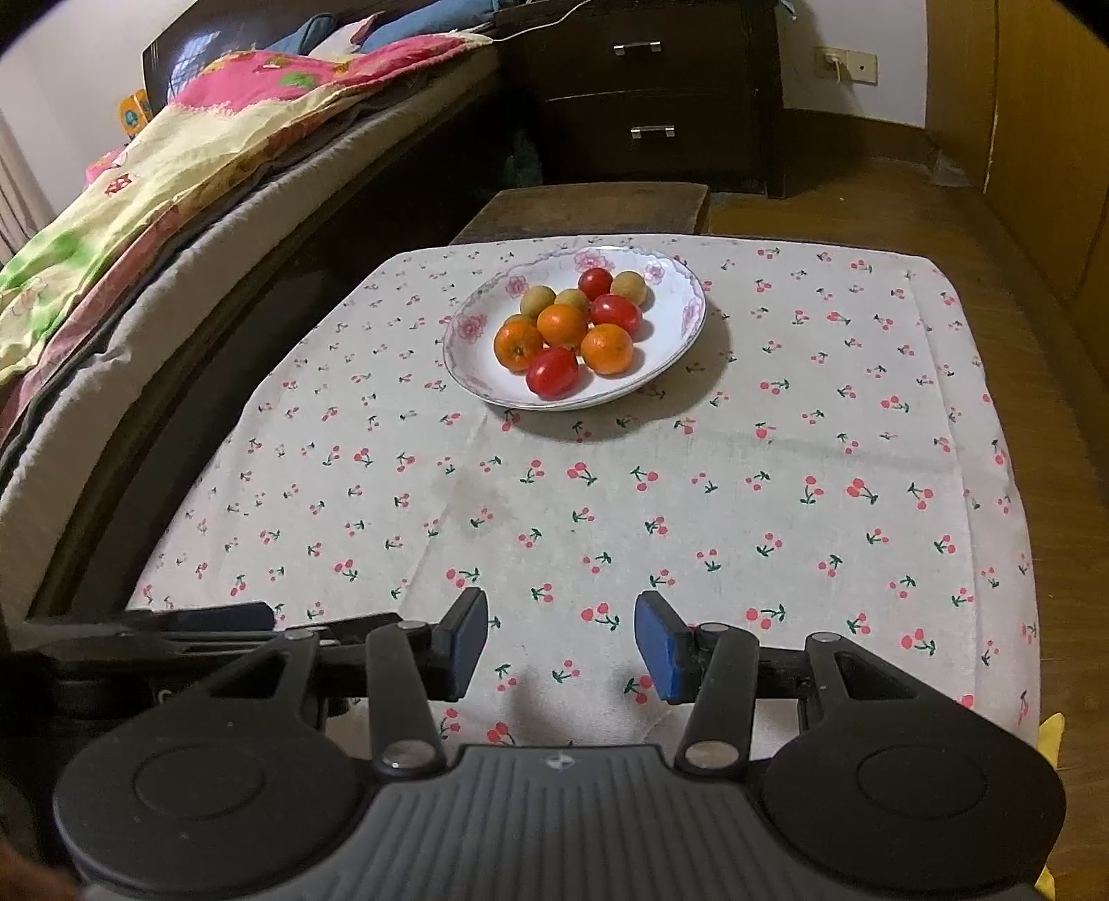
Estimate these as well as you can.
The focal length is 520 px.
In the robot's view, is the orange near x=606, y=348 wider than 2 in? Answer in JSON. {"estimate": false}
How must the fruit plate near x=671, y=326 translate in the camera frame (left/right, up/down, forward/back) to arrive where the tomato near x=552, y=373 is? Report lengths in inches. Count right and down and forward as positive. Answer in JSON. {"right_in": -3.2, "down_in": 1.6, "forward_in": -0.8}
